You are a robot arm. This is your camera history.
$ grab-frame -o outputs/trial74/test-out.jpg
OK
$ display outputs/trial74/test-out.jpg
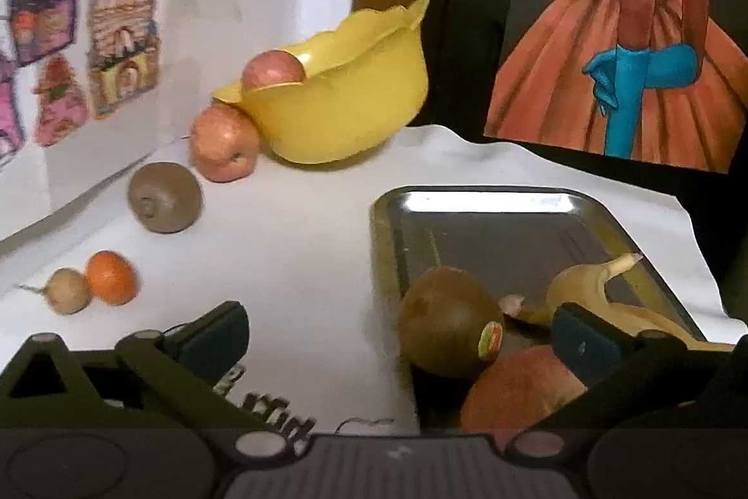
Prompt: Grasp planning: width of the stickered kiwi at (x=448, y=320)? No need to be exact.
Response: 5 centimetres

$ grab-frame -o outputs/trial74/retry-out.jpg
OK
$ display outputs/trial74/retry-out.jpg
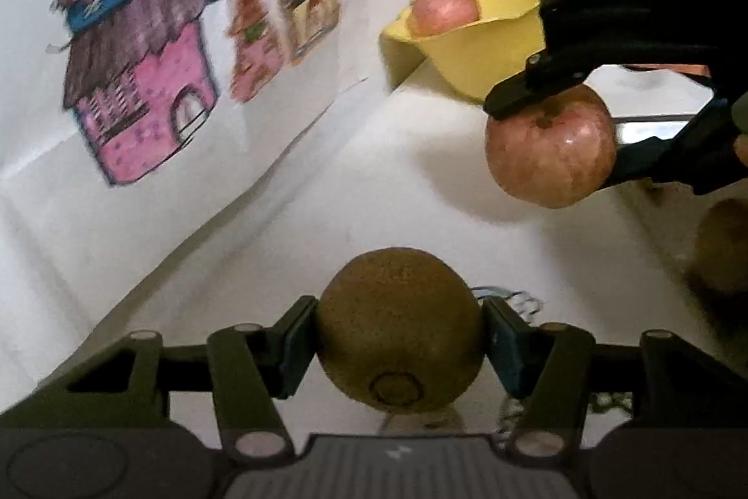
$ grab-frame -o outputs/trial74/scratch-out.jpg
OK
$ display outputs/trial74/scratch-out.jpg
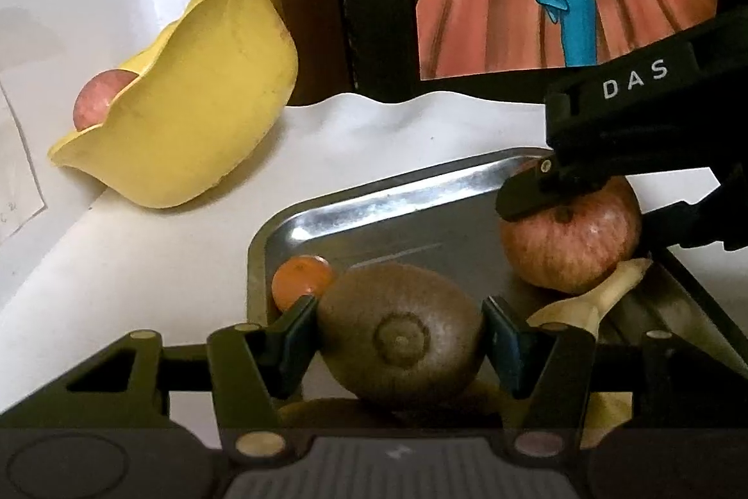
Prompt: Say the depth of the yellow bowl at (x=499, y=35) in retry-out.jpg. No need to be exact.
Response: 33 centimetres

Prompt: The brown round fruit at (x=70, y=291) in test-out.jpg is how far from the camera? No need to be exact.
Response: 22 centimetres

